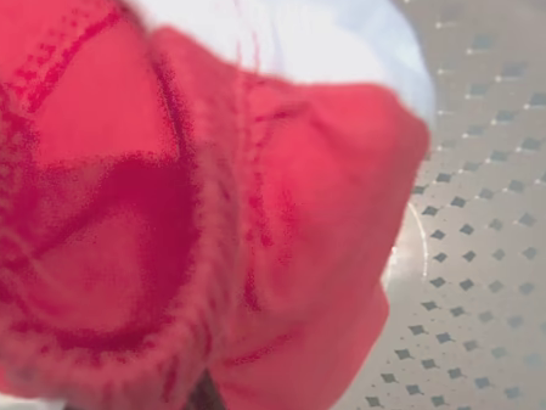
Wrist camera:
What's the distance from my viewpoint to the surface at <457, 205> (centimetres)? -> ~23 centimetres
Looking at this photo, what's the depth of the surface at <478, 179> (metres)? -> ~0.22 metres
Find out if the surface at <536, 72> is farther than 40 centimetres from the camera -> no
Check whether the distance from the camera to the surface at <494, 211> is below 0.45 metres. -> yes
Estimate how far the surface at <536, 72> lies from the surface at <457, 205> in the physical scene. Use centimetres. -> ~6 centimetres
